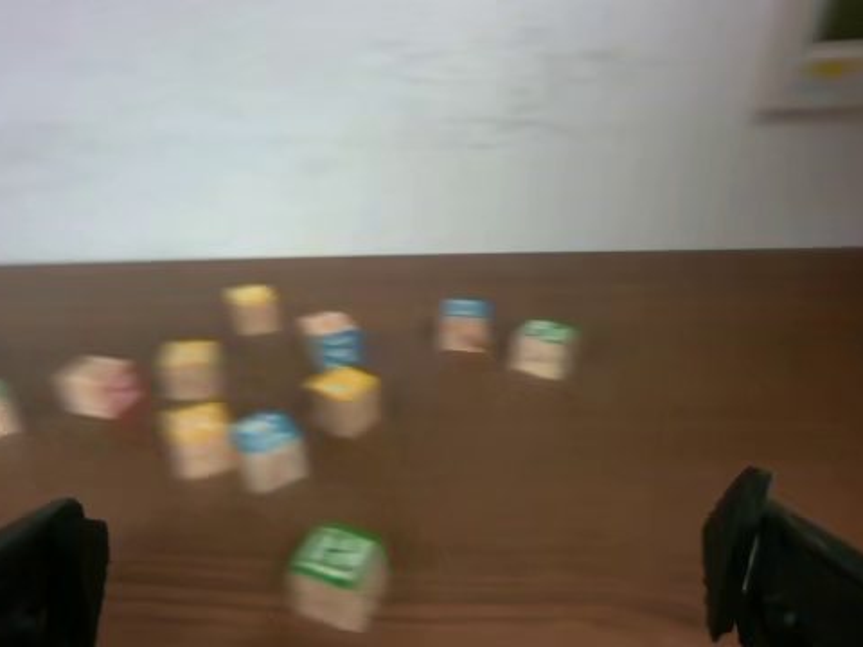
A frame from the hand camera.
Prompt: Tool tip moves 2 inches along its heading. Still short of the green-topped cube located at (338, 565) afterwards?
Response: Yep

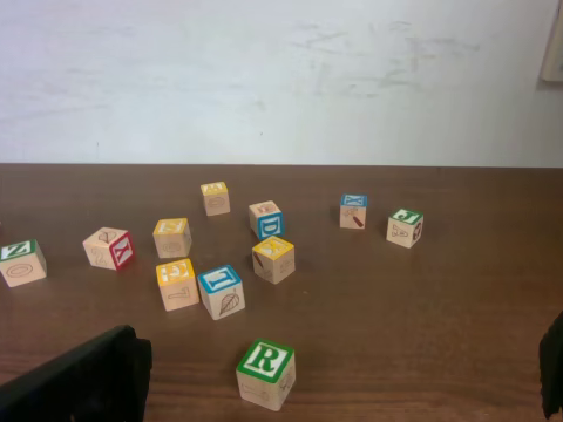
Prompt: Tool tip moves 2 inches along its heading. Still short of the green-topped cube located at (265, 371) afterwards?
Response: Yep

